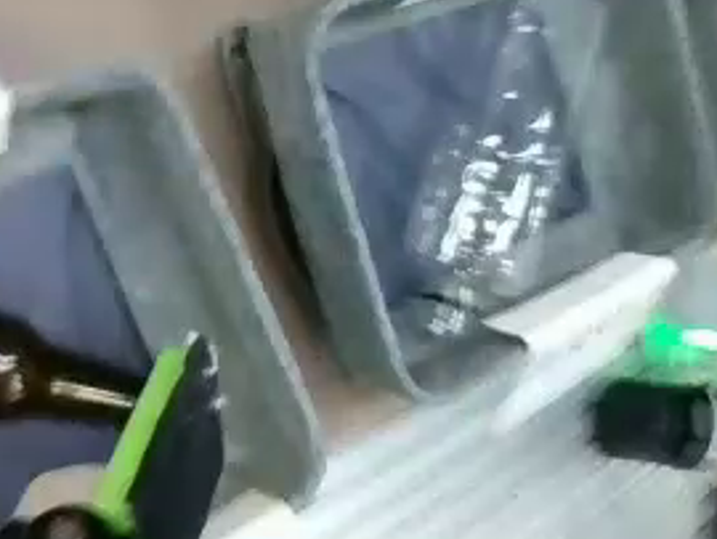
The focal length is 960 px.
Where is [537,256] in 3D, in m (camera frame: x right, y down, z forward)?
(0.118, -0.008, 0.632)

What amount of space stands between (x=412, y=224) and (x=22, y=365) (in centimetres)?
26.3

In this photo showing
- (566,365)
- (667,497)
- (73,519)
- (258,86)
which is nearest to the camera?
(73,519)

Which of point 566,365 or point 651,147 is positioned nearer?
point 566,365

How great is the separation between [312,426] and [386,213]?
184 mm

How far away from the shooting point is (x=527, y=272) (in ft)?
2.050

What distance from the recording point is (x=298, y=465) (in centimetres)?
45.2

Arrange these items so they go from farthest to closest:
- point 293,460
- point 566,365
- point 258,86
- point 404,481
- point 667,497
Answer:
point 667,497
point 404,481
point 566,365
point 258,86
point 293,460

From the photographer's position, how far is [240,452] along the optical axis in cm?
50.4

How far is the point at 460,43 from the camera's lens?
0.610 metres

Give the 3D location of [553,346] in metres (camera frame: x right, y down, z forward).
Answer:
(0.112, 0.046, 0.548)

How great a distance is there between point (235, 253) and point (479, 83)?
0.262 m

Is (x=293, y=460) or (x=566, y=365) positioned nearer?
(x=293, y=460)

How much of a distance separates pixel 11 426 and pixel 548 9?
1.435 ft

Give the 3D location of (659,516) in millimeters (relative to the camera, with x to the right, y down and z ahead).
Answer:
(313, 267, 965)

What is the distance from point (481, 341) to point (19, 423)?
0.261 meters

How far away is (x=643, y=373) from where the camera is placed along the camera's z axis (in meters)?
0.940

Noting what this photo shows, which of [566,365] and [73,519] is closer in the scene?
[73,519]

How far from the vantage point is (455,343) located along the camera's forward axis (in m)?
0.568

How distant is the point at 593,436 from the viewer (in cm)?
90.8

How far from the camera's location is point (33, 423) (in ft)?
1.546

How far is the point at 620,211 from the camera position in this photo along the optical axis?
67.9 centimetres

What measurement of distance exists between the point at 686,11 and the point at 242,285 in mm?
405
